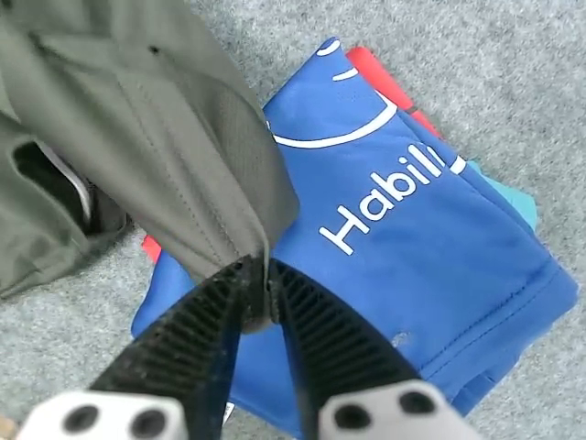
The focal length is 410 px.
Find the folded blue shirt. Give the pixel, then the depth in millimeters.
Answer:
(412,247), 196 millimeters

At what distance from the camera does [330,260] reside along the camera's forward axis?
0.653 ft

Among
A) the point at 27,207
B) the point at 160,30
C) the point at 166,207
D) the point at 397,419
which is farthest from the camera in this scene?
the point at 27,207

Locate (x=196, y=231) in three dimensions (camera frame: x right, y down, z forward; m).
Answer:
(-0.035, 0.006, 0.156)

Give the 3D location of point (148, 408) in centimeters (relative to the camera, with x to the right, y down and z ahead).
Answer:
(-2.5, 3.4, 7.3)

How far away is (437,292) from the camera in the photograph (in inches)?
7.71

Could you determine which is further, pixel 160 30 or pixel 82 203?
pixel 82 203

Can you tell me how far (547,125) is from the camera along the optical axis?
235mm

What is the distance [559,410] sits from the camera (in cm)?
30.8

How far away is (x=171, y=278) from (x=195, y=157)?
59 mm

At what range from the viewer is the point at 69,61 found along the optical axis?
0.554ft

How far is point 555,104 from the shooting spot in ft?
0.76

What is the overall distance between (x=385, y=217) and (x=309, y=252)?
39 mm

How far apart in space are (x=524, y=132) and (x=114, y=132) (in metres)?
0.21

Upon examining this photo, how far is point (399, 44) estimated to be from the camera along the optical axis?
0.21 meters

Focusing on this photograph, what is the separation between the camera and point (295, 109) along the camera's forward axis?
180mm

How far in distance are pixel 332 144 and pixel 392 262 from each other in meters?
0.06

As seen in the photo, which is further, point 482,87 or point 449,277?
point 482,87
